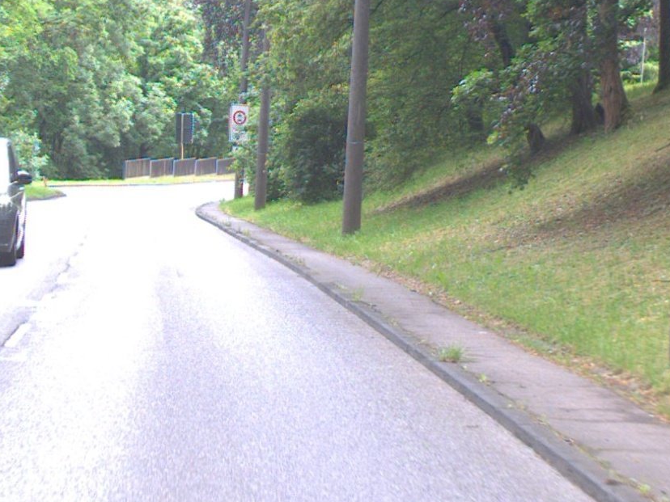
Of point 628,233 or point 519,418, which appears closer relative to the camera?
point 519,418

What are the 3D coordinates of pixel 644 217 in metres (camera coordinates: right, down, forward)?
(4.14, -0.45, 37.13)

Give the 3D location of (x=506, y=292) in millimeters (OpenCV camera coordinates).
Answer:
(1803, 435, 29301)

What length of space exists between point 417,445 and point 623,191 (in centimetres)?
2652

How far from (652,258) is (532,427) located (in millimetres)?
13392

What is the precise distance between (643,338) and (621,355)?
0.84 m

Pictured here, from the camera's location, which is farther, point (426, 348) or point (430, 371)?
point (426, 348)

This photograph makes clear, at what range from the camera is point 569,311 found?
25463mm

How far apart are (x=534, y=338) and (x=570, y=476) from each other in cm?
982

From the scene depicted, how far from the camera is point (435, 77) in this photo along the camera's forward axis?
2303 inches

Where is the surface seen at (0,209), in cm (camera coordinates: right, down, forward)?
(-485, -59, 4005)

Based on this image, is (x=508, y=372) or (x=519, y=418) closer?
(x=519, y=418)

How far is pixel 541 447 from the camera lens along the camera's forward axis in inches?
601

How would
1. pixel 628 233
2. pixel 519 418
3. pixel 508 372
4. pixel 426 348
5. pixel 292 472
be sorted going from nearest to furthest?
pixel 292 472
pixel 519 418
pixel 508 372
pixel 426 348
pixel 628 233

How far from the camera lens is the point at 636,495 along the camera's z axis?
12.5m

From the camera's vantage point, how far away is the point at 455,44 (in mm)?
58517

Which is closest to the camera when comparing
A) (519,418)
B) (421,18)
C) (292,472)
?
(292,472)

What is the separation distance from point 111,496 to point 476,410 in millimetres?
5257

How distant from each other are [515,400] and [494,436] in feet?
5.11

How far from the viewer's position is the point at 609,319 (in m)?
23.4

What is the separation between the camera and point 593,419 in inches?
639

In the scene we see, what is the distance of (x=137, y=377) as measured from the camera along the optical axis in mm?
19706

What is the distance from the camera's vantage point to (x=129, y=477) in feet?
44.1
